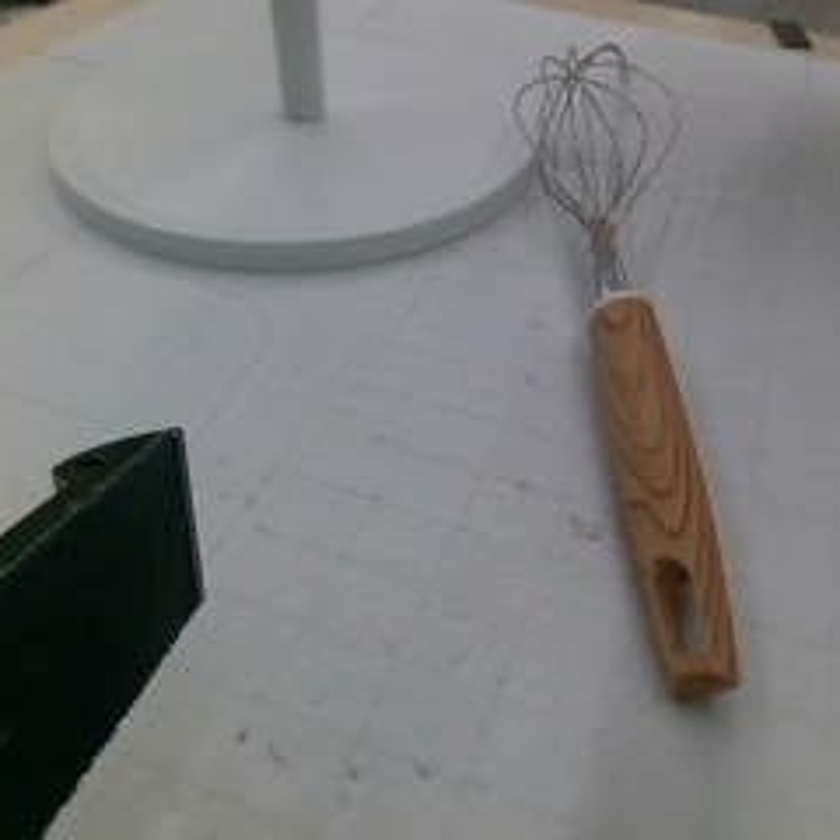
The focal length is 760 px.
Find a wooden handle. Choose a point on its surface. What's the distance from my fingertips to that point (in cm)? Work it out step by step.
Where the fingertips would meet: at (548, 470), depth ≈ 11.4 cm
Wooden handle: at (649, 442), depth ≈ 19.8 cm
Ahead = object depth − fingertip depth = 19.8 − 11.4 = 8.4 cm
Right of the fingertips ≈ 3.4 cm
Down from the fingertips ≈ -0.2 cm
Total distance = √(ahead² + right² + down²) = √(8.4² + 3.4² + (-0.2)²) = 9.1 cm
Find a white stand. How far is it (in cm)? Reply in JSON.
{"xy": [337, 180], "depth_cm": 29.8}
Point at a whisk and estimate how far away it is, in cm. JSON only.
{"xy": [593, 134], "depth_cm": 36.4}
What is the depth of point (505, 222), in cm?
30.4
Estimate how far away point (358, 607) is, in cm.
18.2
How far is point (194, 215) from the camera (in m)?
0.275
